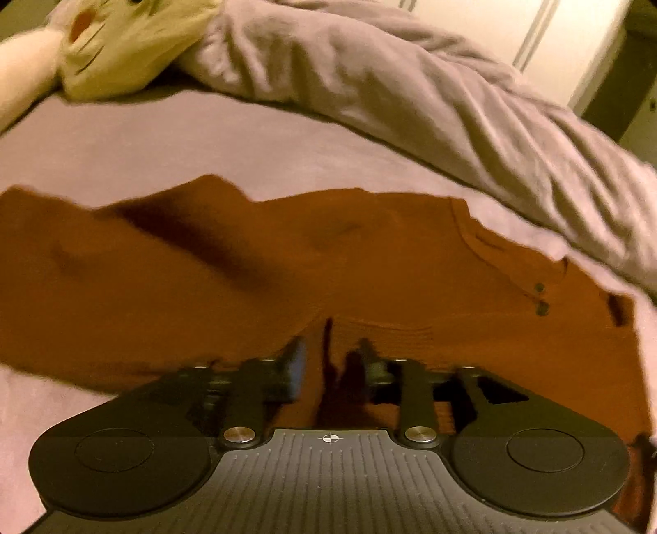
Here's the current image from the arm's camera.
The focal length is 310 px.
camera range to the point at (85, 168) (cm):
20.7
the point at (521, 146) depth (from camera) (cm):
30.5
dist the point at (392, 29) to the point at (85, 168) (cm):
46.9
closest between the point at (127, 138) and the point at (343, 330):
point at (343, 330)
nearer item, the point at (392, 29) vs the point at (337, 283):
point at (337, 283)
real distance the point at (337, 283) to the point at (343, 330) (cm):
3.5
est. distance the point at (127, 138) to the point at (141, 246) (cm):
16.8
